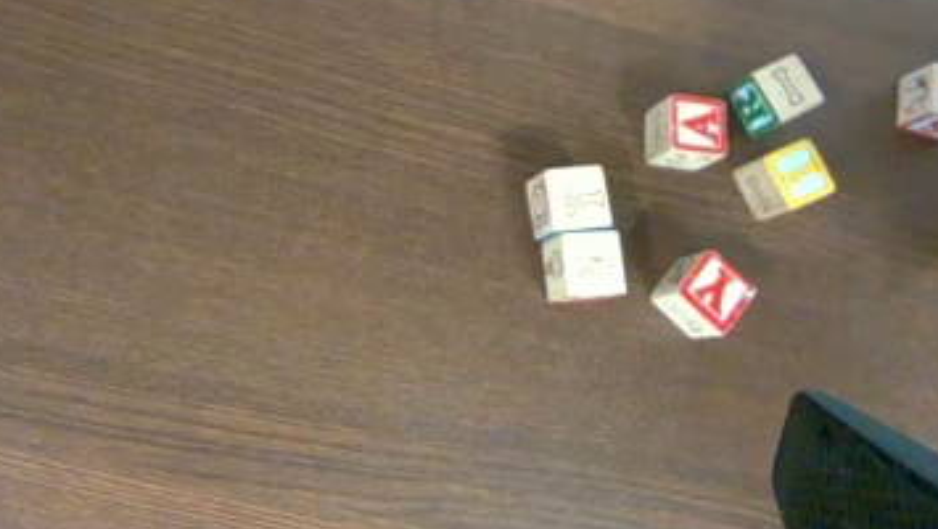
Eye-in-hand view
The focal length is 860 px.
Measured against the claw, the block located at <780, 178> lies right.
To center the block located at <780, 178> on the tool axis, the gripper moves 0.211m right and 0.135m down.
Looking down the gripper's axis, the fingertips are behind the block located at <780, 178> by 0.311m.
